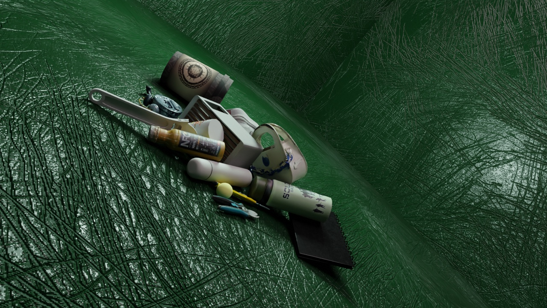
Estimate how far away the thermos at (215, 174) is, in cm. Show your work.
Opposite edges: (186, 166), (252, 179)
True size across the line of sight ≈ 17.4 cm
Size in the image = sqrt((252 - 186)^2 + (179 - 166)^2) = 67 px
Focal length ≈ 390 px
Depth = focal length * true size / size in the image = 390 * 17.4 / 67 = 101.3 cm
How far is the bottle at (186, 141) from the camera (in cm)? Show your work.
Opposite edges: (148, 132), (223, 153)
True size across the line of sight ≈ 19.4 cm
Size in the image = sqrt((223 - 148)^2 + (153 - 132)^2) = 78 px
Depth = focal length * true size / size in the image = 390 * 19.4 / 78 = 97.0 cm
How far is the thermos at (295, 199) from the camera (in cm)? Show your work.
Opposite edges: (249, 185), (330, 211)
True size across the line of sight ≈ 24.1 cm
Size in the image = sqrt((330 - 249)^2 + (211 - 185)^2) = 85 px
Depth = focal length * true size / size in the image = 390 * 24.1 / 85 = 110.6 cm
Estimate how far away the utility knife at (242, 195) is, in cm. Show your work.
Opposite edges: (216, 190), (269, 208)
True size across the line of sight ≈ 14.9 cm
Size in the image = sqrt((269 - 216)^2 + (208 - 190)^2) = 56 px
Depth = focal length * true size / size in the image = 390 * 14.9 / 56 = 103.8 cm
